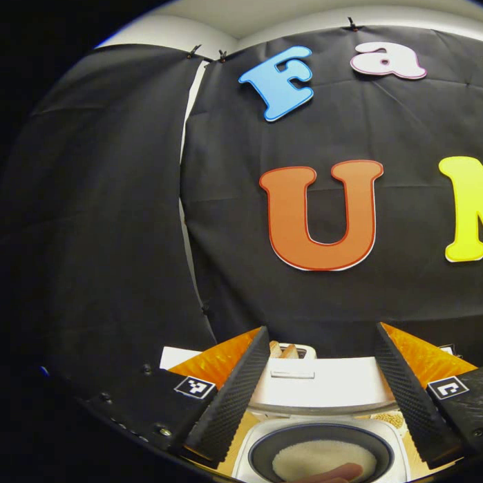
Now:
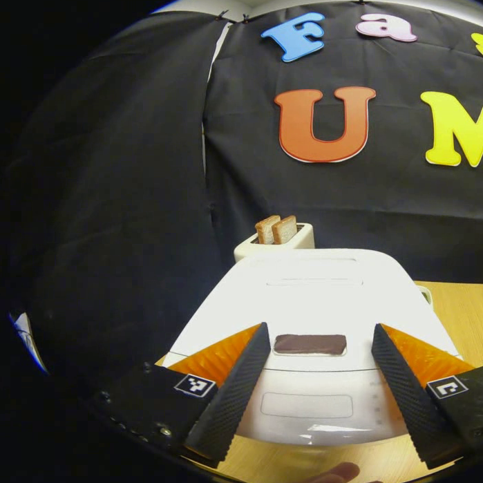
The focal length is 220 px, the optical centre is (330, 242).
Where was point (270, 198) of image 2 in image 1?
[267, 310]
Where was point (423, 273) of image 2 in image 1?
hidden
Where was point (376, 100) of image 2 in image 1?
[384, 179]
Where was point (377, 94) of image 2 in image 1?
[385, 170]
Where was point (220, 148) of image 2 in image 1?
[205, 247]
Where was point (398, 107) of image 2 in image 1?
[411, 186]
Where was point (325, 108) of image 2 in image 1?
[321, 195]
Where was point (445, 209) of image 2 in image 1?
[465, 309]
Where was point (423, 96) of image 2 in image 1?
[442, 166]
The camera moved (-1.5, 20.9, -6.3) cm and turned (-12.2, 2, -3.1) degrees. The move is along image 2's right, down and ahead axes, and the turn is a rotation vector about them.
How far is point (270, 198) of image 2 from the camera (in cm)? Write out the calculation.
In image 1: (267, 310)
Lens distortion: too large to triangulate
Depth ≈ 62.0 cm
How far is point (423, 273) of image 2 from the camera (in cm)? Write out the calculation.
In image 1: hidden, so can't triangulate
Depth ≈ 62.2 cm
